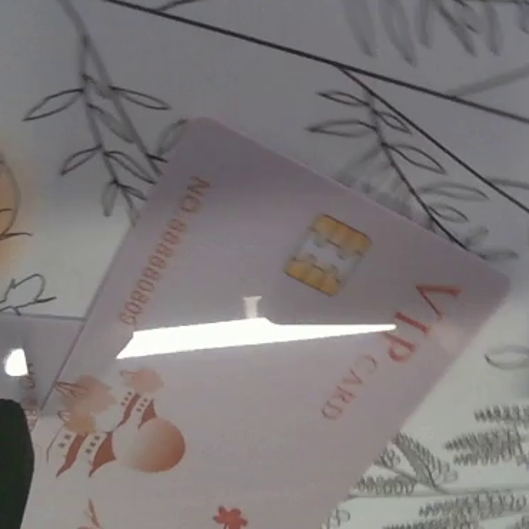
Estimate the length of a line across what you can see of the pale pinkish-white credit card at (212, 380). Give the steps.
Physical size ≈ 5.6 cm
Edge pixels: (92, 302), (360, 475)
Apparent size = √((360 - 92)² + (475 - 302)²) = 319 px
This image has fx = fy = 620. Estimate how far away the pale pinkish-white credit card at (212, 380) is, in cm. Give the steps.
Depth = focal length × physical size / apparent size = 620 × 5.6 / 319 = 10.9 cm
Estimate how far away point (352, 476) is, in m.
0.109
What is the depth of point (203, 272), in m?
0.093
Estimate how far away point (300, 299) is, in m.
0.095
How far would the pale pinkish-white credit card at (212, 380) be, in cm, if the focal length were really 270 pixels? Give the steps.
Depth = focal length × physical size / apparent size = 270 × 5.6 / 319 = 4.7 cm
